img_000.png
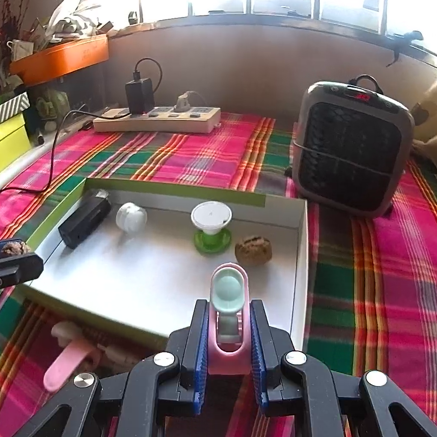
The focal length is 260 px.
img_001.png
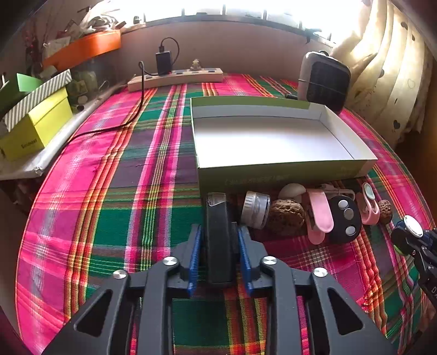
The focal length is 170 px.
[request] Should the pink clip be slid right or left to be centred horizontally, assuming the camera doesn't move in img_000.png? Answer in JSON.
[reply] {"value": "right"}
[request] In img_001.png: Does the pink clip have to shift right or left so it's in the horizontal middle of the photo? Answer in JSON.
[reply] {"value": "left"}
